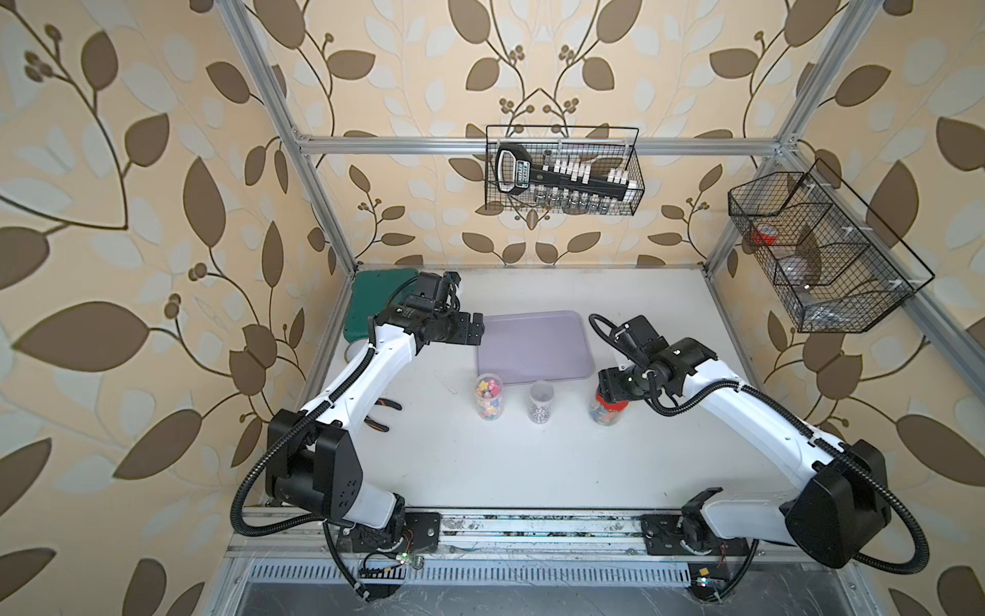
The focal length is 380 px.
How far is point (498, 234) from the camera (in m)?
1.164
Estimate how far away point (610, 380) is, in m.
0.731
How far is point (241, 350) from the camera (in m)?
0.779
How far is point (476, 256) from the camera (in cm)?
123.7
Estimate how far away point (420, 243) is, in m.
1.195
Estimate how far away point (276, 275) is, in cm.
89.9
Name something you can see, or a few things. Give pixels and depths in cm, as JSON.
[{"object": "clear jar colourful candies", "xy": [489, 387], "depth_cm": 86.6}, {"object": "black socket set rail", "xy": [558, 184], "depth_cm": 87.3}, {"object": "clear jar dark beads", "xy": [540, 396], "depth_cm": 86.5}]
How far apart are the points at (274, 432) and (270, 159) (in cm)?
70.4
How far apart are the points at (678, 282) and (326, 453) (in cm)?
110.0
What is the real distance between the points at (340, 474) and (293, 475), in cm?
6.8
